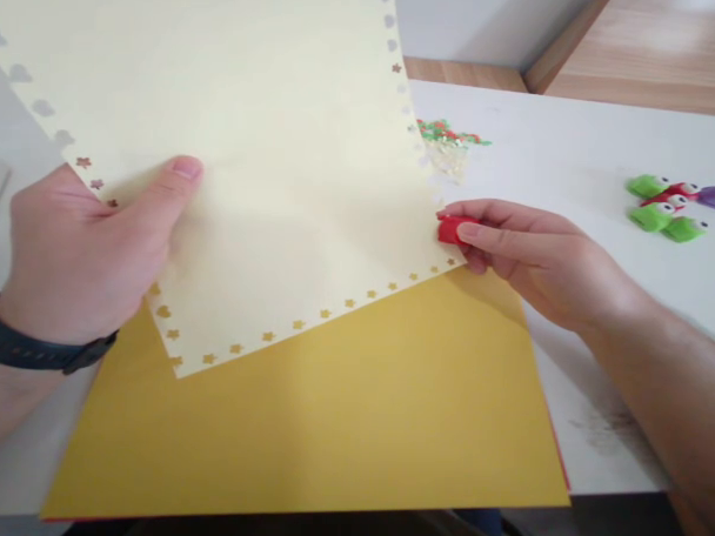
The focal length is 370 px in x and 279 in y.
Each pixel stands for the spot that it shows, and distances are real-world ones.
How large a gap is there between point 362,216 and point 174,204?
116 millimetres

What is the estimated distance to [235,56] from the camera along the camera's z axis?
0.18m

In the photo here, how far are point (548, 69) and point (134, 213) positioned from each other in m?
1.01

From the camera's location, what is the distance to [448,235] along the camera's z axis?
279mm

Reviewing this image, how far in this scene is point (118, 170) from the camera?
0.601 ft

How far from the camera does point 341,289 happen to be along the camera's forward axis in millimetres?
246

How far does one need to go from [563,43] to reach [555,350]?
0.89 m

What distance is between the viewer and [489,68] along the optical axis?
849mm

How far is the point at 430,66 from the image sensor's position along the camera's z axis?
846mm

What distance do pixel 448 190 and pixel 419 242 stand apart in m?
0.12

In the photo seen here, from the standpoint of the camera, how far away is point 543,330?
316 millimetres

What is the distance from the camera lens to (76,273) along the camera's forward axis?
6.45 inches

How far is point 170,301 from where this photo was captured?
0.696ft

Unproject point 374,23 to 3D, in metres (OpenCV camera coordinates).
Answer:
(0.011, -0.199, 0.190)

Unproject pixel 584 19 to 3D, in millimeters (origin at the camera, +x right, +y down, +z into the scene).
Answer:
(479, -683, 649)

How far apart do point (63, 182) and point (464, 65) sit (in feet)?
3.40

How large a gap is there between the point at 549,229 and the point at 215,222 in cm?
21.1

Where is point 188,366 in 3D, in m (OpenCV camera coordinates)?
(-0.092, 0.068, 0.217)
